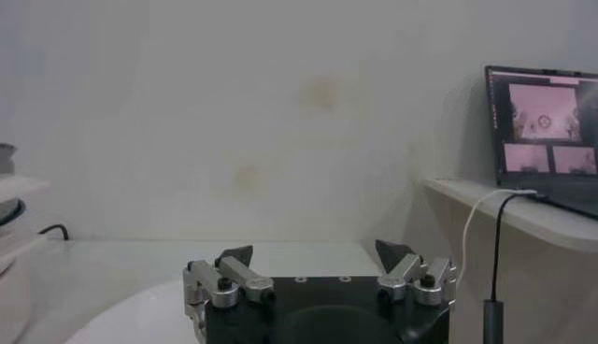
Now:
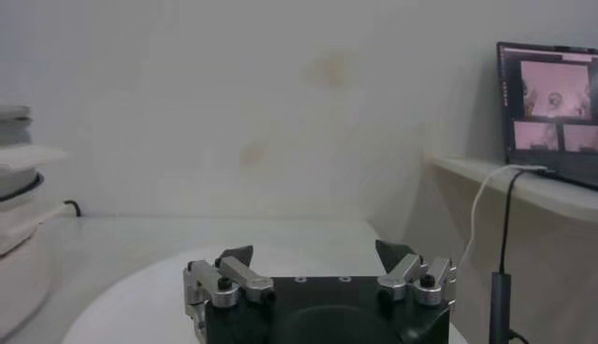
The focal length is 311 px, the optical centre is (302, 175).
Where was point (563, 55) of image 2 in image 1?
[551, 78]
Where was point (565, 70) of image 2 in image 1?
[553, 93]
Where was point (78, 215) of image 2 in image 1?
[66, 239]
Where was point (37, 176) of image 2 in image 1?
[19, 204]
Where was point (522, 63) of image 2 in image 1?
[511, 86]
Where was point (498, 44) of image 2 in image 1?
[486, 67]
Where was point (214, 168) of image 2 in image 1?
[205, 191]
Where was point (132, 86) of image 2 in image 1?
[123, 110]
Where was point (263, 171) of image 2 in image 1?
[255, 193]
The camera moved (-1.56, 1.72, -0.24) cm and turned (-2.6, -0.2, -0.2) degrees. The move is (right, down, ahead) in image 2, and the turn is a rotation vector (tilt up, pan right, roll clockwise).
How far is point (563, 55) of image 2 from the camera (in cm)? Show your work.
Match in image 1: (551, 78)
Lens distortion: small
Without the rotation = (551, 78) rotated by (2.6, 0.2, 0.2) degrees = (557, 63)
Parallax in y = 63 − 55 = 8 px, too small to triangulate
Depth ≈ 62.8 cm
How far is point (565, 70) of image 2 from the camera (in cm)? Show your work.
Match in image 1: (553, 93)
Lens distortion: small
Without the rotation = (553, 93) rotated by (2.6, 0.2, 0.2) degrees = (558, 78)
Parallax in y = 78 − 70 = 8 px, too small to triangulate
Depth ≈ 62.4 cm
